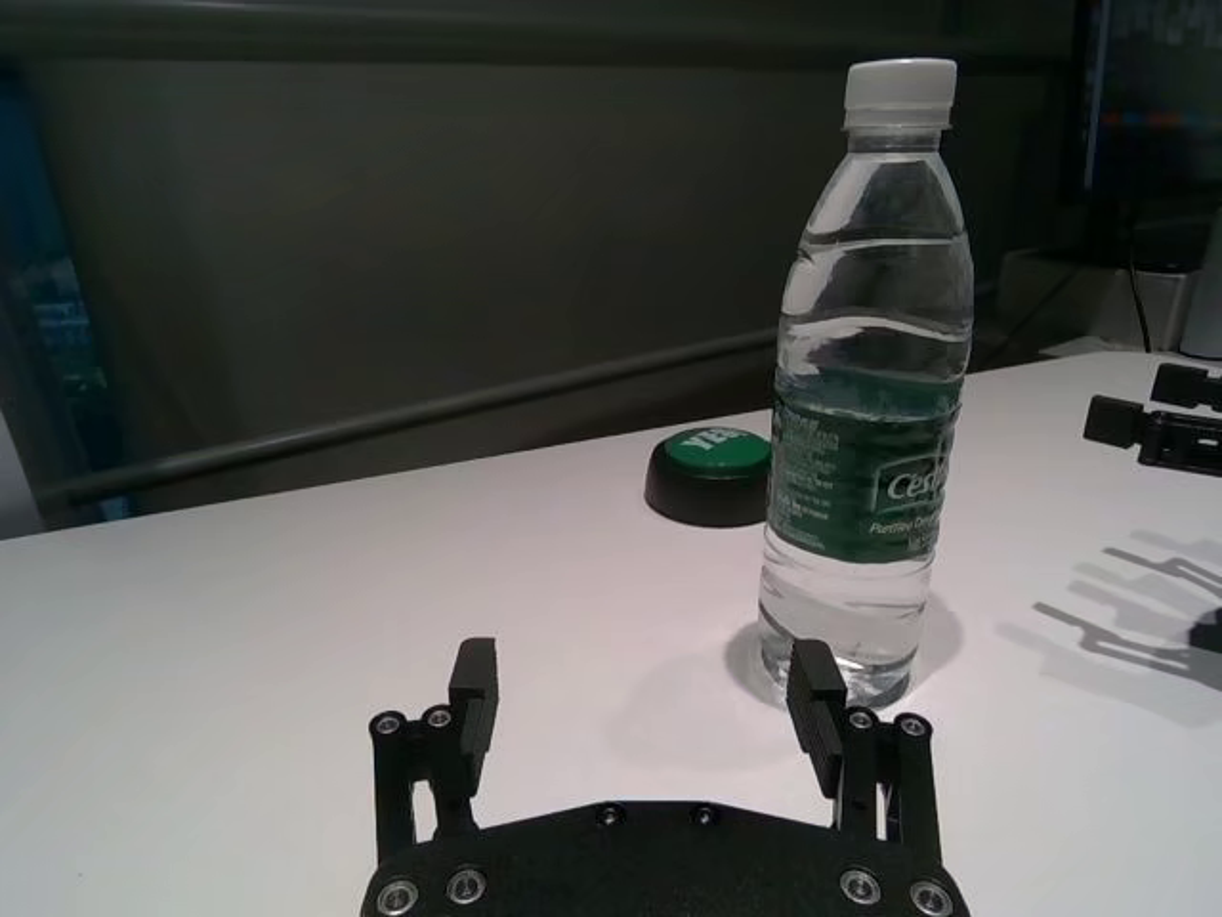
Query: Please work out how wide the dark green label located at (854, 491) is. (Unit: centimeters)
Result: 6
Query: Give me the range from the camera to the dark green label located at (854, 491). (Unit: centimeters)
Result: 26
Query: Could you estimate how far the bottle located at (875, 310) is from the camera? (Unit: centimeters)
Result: 24
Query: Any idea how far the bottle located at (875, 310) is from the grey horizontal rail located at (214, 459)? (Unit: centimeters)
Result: 63
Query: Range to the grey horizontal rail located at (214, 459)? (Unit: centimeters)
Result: 68
